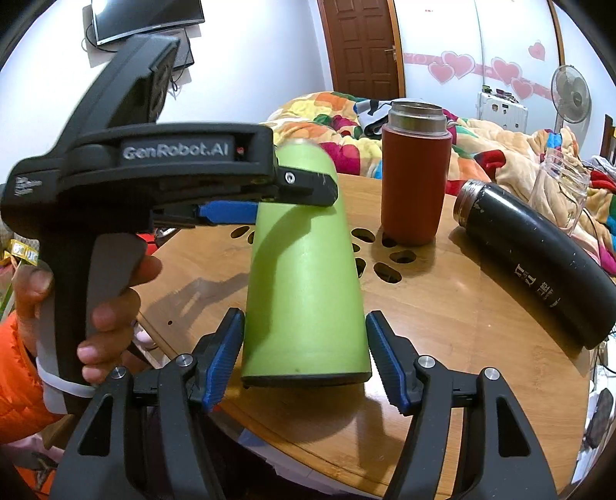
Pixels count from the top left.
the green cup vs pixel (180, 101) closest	the green cup
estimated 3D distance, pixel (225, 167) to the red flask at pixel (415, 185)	15.7 centimeters
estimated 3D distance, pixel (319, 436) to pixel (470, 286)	16.7 centimeters
